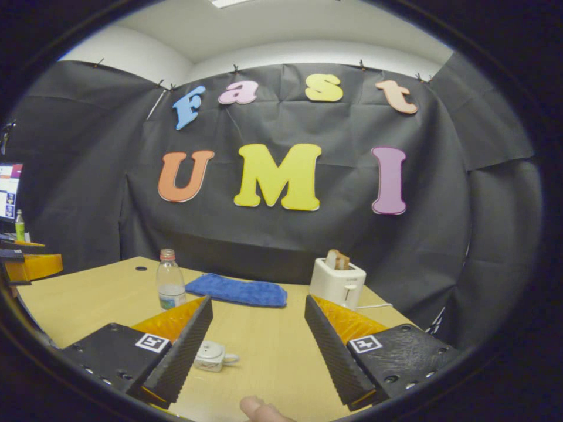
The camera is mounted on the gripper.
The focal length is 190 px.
Please report the distance between the lens and the surface at (366, 156). Tell me briefly.
=> 76.2 centimeters, roughly.
does the surface at (298, 361) sit closer to the lens than the surface at (377, 296) does
Return a boolean.
=> True
Could you tell me how far apart the surface at (377, 296) and the bench at (271, 358) really are? Tell me briefly.
=> Around 56.7 centimeters, point to point.
